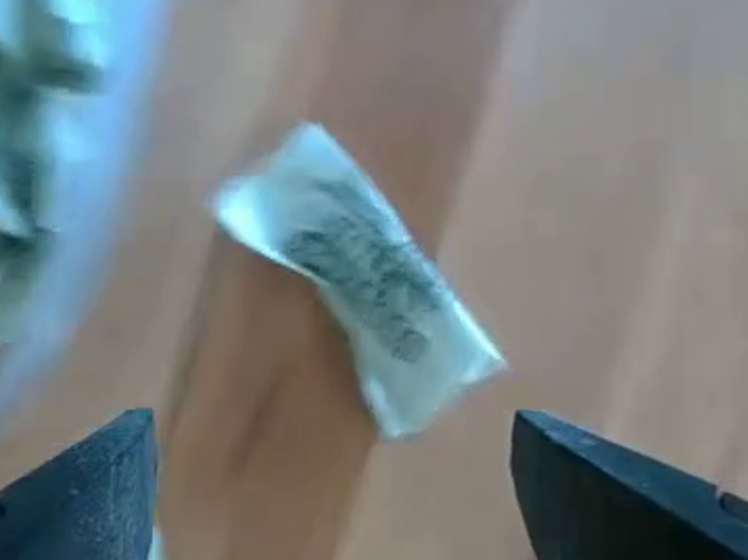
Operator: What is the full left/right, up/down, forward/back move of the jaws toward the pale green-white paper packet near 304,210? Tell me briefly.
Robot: Should be 5 mm to the left, 29 mm up and 39 mm forward.
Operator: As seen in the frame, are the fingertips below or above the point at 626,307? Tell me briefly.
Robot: The fingertips appear below the point at 626,307 in the frame.
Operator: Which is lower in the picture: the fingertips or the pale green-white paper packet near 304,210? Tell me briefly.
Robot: In the picture, the fingertips appear lower than the pale green-white paper packet near 304,210.
